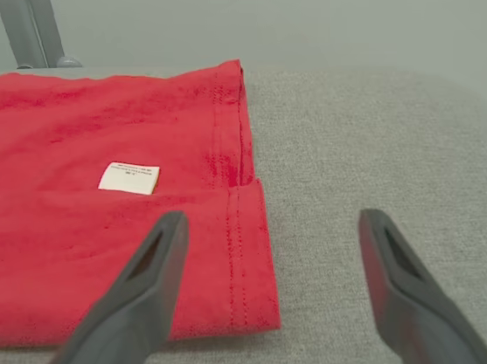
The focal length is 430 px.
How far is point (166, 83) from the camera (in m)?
0.309
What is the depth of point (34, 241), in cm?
19.0
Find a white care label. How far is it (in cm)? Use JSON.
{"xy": [127, 177], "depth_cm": 23.2}
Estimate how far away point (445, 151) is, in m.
0.294
